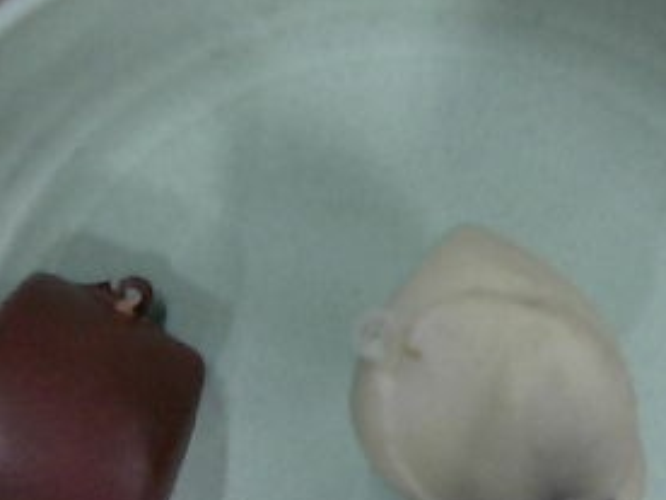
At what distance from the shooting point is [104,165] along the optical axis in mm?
182

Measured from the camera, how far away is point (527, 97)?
17.7cm

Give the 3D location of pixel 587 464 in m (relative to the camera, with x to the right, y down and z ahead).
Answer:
(0.036, 0.031, 0.161)

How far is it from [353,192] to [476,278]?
25mm

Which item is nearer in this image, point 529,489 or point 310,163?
point 529,489

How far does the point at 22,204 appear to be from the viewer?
183mm

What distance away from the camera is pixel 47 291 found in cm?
17.4

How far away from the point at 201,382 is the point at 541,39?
7.6 centimetres

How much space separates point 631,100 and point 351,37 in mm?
46

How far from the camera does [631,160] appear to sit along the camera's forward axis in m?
0.181

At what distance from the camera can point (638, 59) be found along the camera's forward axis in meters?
0.172

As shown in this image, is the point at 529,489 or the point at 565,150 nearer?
the point at 529,489

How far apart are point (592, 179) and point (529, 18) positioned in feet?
0.100

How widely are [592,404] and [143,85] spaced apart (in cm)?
8.3

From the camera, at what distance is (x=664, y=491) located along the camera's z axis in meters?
0.206

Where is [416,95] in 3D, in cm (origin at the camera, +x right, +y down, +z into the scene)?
(1.3, -2.5, 17.8)

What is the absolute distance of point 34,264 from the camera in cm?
18.8

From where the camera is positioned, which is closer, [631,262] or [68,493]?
[68,493]

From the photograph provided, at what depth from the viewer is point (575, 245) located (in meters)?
0.188

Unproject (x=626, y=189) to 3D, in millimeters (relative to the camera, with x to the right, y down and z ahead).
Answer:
(49, -10, 183)

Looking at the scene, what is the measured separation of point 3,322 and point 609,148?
97 millimetres
